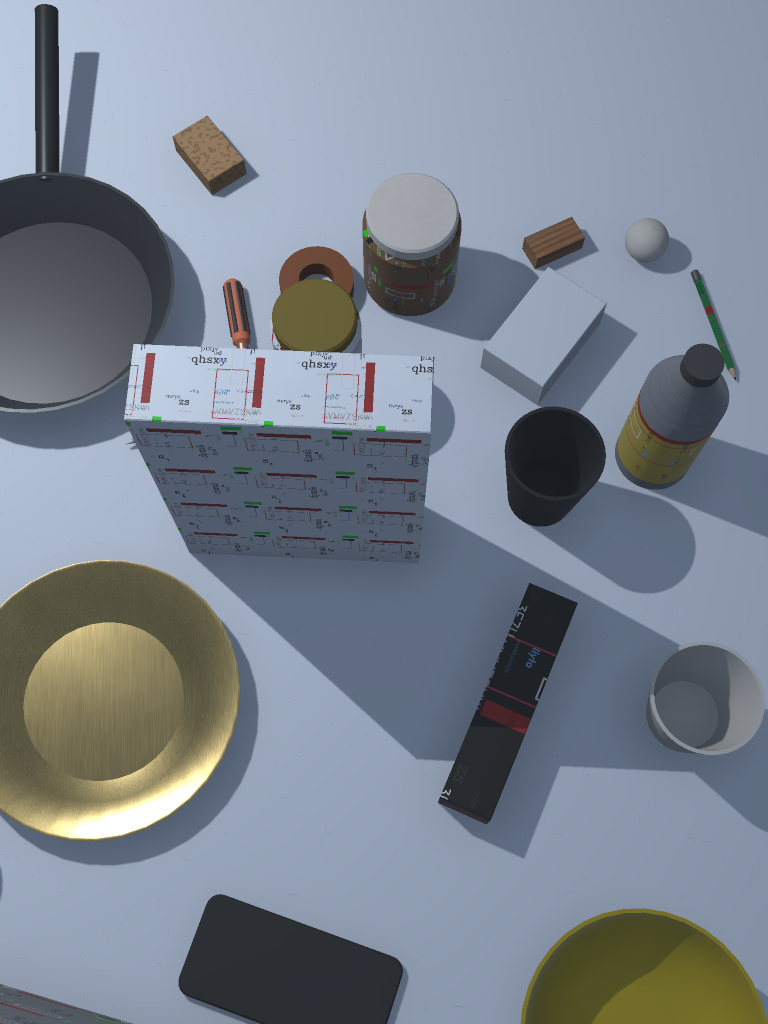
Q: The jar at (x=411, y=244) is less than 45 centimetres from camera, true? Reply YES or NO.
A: NO.
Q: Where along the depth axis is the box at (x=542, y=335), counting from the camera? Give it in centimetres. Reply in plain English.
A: Roughly 107.7 centimetres.
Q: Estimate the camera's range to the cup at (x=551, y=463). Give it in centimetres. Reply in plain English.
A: The cup at (x=551, y=463) sits about 106.5 centimetres away.
